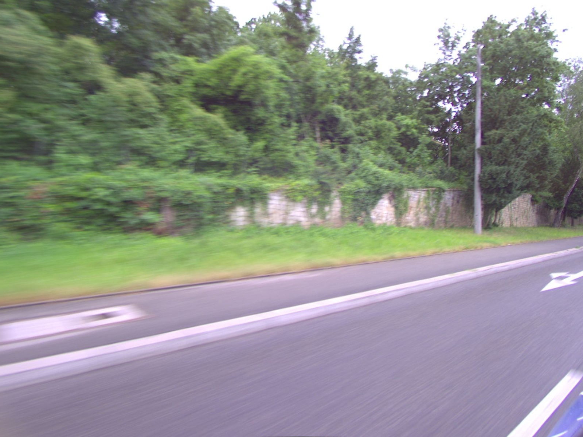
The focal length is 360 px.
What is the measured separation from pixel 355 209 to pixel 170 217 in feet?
30.7

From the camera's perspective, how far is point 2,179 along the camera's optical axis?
898 centimetres

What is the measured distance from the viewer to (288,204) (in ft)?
48.7

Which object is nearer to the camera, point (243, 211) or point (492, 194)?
point (243, 211)

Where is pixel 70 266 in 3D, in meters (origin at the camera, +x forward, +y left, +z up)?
(7.49, 4.47, -0.94)

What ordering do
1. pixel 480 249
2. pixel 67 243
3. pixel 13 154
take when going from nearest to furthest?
pixel 67 243, pixel 13 154, pixel 480 249

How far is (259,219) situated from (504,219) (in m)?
24.6

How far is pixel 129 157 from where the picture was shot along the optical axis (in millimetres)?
12452

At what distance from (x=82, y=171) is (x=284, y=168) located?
28.0 feet

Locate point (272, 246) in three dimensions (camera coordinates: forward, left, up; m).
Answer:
(11.16, 0.57, -0.83)

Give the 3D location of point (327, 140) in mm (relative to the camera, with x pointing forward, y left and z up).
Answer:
(18165, -1835, 3810)

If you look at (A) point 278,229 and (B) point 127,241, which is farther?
(A) point 278,229

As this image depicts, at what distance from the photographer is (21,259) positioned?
7345mm

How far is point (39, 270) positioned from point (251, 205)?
7.62 m

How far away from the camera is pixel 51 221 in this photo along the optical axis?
31.2 ft

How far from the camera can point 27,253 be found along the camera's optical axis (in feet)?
25.8

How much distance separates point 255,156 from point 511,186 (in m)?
16.7

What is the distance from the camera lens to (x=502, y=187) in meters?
21.4

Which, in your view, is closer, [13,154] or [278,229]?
[13,154]

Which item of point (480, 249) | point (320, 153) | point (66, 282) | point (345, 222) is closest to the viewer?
point (66, 282)

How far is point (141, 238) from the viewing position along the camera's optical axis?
10373mm

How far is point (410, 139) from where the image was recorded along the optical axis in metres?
26.7

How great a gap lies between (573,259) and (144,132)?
54.1 ft
